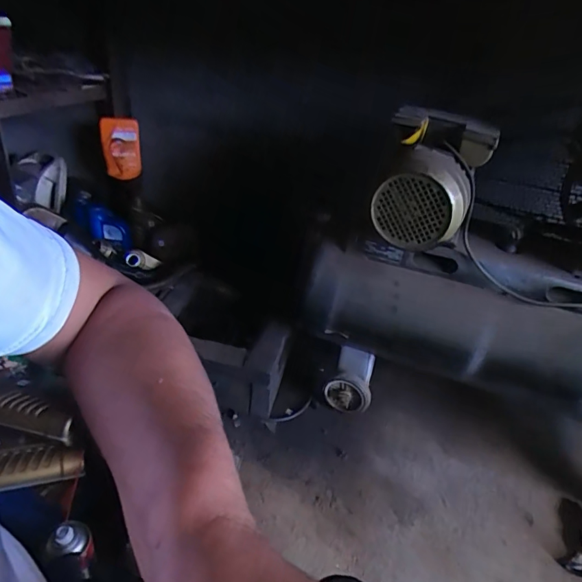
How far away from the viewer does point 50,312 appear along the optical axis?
0.954 feet

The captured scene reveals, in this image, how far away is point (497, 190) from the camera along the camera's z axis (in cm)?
107.5

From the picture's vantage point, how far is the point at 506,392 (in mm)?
938

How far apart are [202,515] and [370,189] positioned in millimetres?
1020

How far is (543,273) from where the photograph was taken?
0.85 meters

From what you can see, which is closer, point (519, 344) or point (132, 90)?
point (519, 344)

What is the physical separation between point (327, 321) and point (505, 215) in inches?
19.02

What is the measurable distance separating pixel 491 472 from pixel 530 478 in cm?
8.4

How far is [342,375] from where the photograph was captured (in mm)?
1057

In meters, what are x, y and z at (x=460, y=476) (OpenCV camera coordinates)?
(0.371, 0.406, 0.997)

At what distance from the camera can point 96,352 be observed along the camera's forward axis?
12.02 inches

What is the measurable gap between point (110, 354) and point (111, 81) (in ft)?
4.54

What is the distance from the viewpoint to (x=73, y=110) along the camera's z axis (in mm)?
1447

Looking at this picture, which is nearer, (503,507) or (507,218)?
(503,507)

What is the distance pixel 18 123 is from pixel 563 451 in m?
1.94

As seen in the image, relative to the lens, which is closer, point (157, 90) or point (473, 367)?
point (473, 367)

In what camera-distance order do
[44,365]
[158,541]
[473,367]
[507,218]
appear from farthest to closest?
[507,218] → [473,367] → [44,365] → [158,541]

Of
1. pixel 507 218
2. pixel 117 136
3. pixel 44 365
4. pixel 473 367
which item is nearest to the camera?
pixel 44 365

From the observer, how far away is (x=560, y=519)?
3.050 feet

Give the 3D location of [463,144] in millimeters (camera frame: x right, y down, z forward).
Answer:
(317, -269, 836)

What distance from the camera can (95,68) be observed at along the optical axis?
1.32 meters

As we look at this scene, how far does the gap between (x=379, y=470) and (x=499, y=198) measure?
695 millimetres

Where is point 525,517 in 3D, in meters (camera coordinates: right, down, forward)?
(0.481, 0.465, 0.935)
